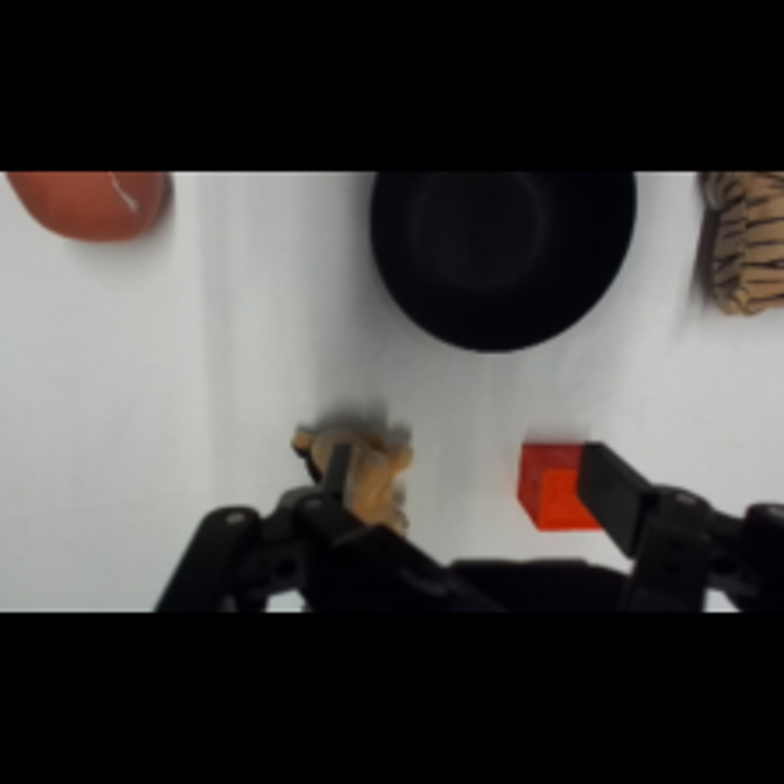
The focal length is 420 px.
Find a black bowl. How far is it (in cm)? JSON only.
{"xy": [481, 260], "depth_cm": 34.4}
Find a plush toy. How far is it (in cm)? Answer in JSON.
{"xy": [376, 463], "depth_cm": 32.0}
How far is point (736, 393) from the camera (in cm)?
37.6
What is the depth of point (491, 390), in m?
0.37
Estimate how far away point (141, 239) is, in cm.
34.0
